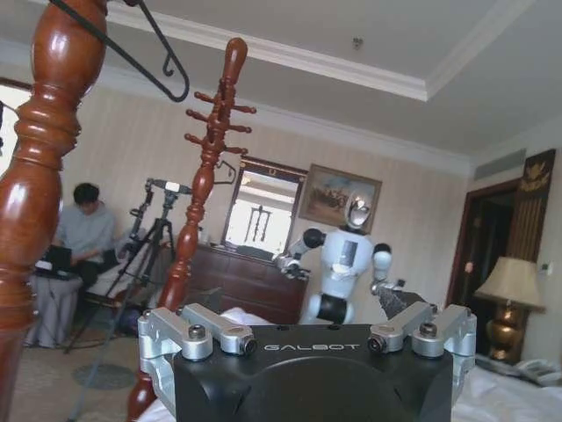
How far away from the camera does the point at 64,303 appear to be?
2363 millimetres

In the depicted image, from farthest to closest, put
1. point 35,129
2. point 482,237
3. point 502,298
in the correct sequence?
point 482,237
point 502,298
point 35,129

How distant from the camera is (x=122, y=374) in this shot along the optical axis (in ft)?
7.124

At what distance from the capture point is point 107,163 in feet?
12.277

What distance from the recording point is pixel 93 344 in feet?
8.280

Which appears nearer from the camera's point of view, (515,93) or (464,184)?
(515,93)

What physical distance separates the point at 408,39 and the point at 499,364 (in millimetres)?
2264

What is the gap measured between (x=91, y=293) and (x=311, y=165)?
2440mm

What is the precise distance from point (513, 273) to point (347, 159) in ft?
6.516

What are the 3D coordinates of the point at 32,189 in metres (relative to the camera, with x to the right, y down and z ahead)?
(-0.316, -0.033, 0.435)

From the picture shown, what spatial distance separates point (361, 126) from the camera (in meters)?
3.752

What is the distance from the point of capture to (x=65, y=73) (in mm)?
448

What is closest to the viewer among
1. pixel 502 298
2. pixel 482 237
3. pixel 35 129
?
pixel 35 129

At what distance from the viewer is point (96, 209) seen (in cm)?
304.8

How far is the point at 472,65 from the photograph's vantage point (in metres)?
2.315

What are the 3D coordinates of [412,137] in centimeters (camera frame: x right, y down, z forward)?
(139.9, -84.4, 372.4)

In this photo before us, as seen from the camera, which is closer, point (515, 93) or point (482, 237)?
point (515, 93)

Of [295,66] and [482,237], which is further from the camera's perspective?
[482,237]

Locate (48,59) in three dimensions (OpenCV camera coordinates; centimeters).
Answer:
(-29.9, -20.0, 43.8)

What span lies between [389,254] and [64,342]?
7.478 feet

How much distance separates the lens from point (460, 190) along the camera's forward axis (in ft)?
12.645

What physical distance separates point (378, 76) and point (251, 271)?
2.030 m

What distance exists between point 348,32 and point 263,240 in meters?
2.088
